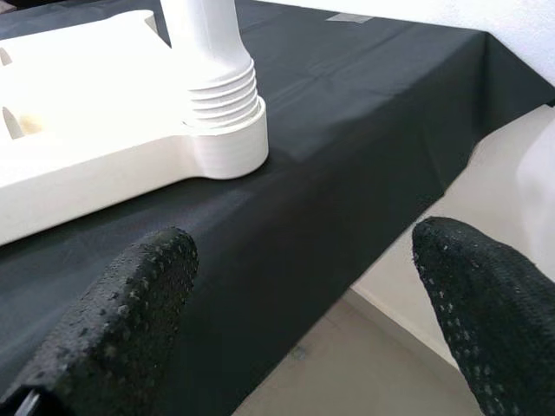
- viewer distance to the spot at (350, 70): 35.8 cm
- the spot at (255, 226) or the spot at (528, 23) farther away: the spot at (528, 23)
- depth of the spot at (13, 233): 19.8 cm
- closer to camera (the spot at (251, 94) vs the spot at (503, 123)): the spot at (251, 94)
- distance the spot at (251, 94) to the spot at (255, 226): 7.9 cm
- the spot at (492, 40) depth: 39.3 cm
